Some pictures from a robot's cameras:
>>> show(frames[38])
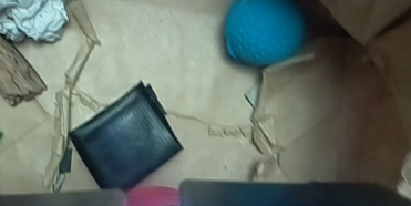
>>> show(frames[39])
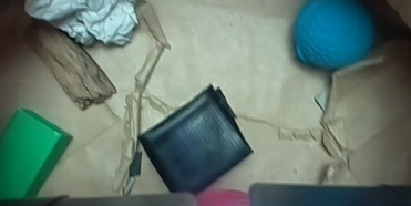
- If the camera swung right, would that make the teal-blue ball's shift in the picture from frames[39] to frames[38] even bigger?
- Yes.
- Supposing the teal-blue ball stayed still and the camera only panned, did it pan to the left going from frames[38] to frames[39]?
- Yes.
